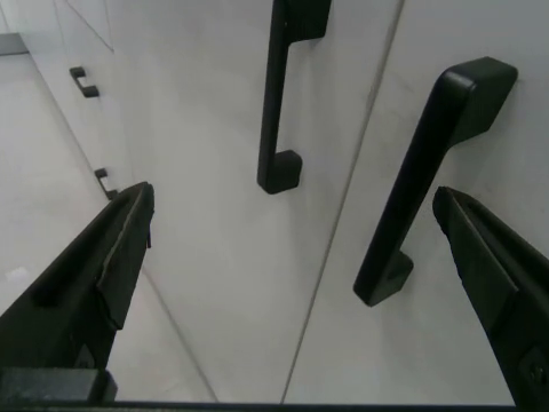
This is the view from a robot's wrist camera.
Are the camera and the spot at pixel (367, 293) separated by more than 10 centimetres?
Yep
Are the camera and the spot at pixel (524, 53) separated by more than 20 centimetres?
Nope
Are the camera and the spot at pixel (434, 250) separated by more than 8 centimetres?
Yep
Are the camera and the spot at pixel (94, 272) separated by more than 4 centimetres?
Yep
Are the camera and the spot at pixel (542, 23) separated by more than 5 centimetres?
Yep
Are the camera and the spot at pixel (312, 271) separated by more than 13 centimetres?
Yep
